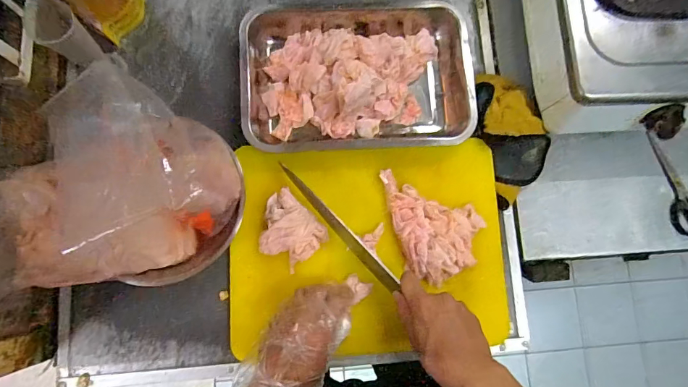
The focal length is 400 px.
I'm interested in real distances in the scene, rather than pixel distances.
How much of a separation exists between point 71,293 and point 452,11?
2.063 feet

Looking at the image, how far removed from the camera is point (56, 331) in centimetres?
51.0

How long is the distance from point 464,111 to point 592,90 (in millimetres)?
150

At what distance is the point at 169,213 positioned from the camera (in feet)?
1.61

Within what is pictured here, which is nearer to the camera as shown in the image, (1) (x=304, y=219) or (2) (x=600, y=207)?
(1) (x=304, y=219)

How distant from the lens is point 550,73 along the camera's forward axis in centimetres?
52.2

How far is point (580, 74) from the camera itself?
472mm

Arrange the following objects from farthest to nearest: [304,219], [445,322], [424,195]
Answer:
[424,195], [304,219], [445,322]

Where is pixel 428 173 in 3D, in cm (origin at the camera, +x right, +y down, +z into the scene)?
(11.7, -2.7, 55.8)

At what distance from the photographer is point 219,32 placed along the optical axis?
59.4cm

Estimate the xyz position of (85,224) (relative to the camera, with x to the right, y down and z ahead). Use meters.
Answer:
(-0.267, 0.032, 0.421)

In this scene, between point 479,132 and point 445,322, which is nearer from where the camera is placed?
point 445,322

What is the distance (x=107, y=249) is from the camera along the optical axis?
0.44m

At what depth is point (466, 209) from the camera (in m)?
0.54

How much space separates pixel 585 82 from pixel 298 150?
1.174 feet

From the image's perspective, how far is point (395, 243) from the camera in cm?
54.6

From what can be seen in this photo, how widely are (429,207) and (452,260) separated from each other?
7.3 centimetres

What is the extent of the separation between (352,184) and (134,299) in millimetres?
321

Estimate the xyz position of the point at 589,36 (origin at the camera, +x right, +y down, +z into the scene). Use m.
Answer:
(0.292, -0.187, 0.480)

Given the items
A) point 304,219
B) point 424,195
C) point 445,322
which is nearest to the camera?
point 445,322

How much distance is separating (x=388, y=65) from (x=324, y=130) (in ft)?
0.41

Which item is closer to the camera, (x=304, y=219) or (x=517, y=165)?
(x=304, y=219)

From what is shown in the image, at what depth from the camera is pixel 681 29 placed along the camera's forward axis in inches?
19.33
